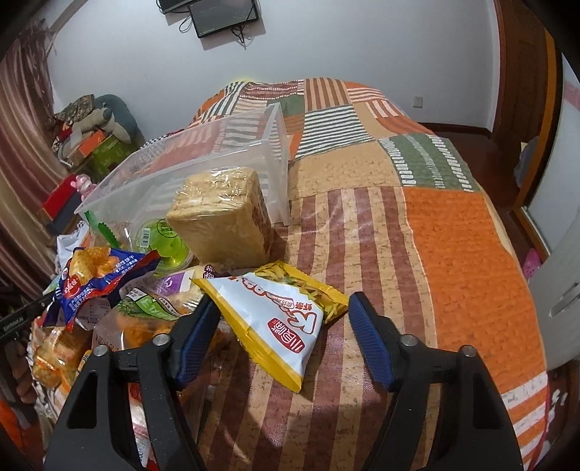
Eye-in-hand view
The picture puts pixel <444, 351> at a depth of 6 centimetres.
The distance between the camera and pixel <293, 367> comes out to 8 centimetres.
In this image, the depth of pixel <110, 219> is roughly 18 centimetres.
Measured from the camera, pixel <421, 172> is 18 centimetres away.
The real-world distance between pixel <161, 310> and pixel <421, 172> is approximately 24 centimetres.
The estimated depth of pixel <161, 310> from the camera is 11 centimetres.
